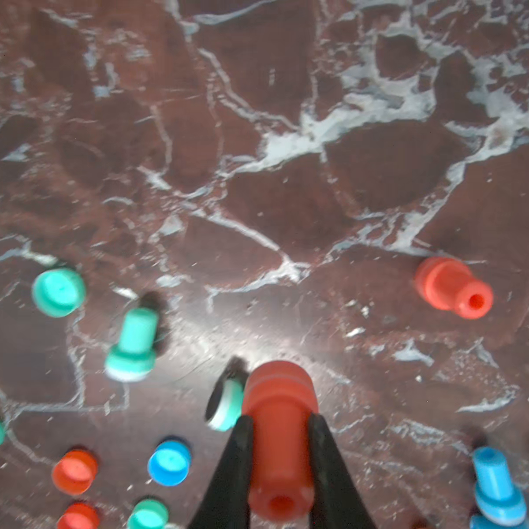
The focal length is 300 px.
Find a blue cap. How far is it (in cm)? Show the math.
Location: (169, 463)
Endpoints: (158, 482), (184, 443)
Apparent size = √((184 - 158)² + (482 - 443)²) = 47 px
True size ≈ 3.0 cm
Distance from the camera = focal length × true size / apparent size = 300 × 3.0 / 47 = 19.1 cm
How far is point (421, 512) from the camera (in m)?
0.212
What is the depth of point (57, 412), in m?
0.202
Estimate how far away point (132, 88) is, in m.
0.160
